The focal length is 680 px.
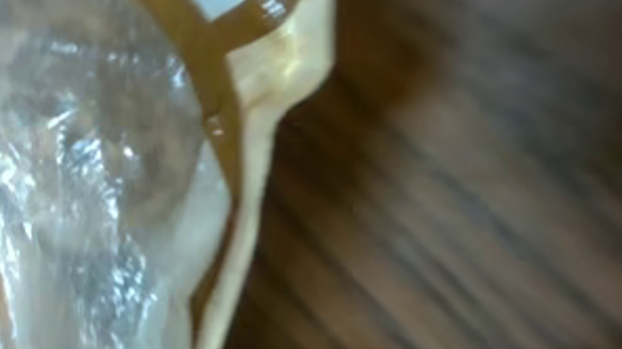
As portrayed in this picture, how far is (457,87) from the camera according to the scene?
106 mm

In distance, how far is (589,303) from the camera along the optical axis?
101 mm

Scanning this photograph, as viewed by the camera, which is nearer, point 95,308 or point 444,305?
point 95,308

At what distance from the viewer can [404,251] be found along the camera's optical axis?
0.363 ft

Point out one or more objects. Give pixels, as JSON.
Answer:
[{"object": "clear-fronted bag", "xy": [19, 257]}]

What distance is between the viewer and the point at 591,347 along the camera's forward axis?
0.333 ft

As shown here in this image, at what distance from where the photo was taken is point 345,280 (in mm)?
115

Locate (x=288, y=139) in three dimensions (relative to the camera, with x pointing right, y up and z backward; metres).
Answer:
(-0.004, 0.006, -0.116)

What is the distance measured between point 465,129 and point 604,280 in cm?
2.9

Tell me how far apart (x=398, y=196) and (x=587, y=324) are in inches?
1.28

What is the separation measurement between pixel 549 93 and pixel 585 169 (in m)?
0.012

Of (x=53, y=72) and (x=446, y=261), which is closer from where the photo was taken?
(x=53, y=72)

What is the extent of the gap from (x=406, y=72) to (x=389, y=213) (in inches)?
0.86

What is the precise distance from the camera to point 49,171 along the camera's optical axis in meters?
0.078

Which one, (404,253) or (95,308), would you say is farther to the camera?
(404,253)

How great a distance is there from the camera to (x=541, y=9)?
0.332 feet

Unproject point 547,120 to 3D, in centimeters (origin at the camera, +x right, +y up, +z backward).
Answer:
(3.3, 0.7, -10.2)

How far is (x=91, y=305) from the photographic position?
0.260 ft
